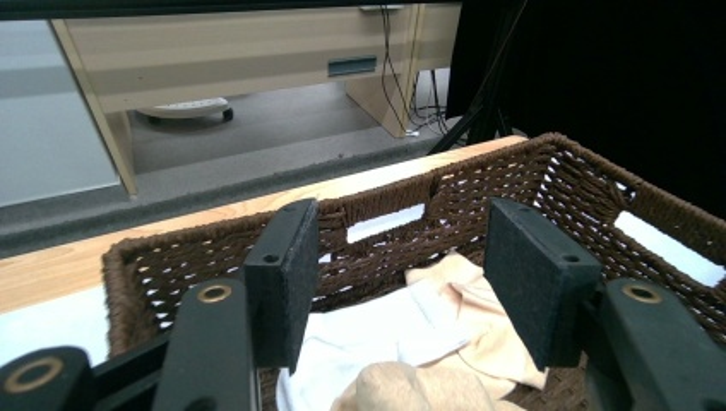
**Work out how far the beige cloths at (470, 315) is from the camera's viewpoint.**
The beige cloths at (470, 315) sits 12.2in from the camera.

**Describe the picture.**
A robot gripper's two dark jaws hover over a brown woven basket holding white and beige cloths, with a desk and cables in the background.

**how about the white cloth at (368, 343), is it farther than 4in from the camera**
Yes.

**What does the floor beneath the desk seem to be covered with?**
It seems to be covered with gray carpet.

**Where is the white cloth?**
The white cloth is in the brown basket, next to beige fabric.

